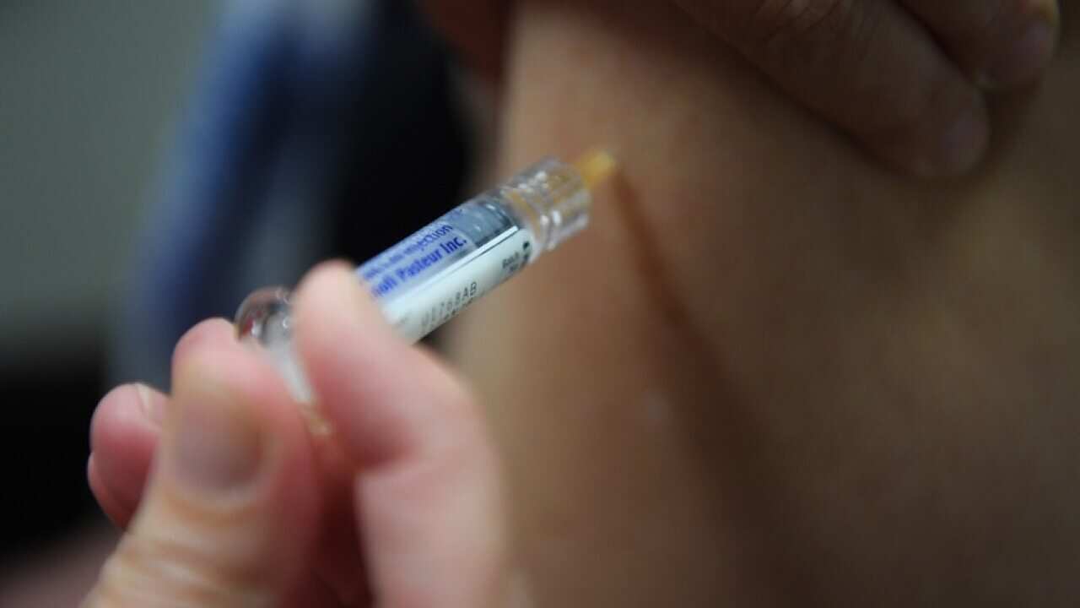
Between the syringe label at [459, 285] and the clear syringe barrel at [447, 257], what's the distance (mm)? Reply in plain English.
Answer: From the syringe label at [459, 285] to the clear syringe barrel at [447, 257] it is 4 mm.
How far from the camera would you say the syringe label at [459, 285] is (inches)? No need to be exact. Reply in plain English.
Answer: The distance from the camera to the syringe label at [459, 285] is 6 in.
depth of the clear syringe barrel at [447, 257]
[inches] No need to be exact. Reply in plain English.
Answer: Along the camera's viewing axis, the clear syringe barrel at [447, 257] is 6 in out.
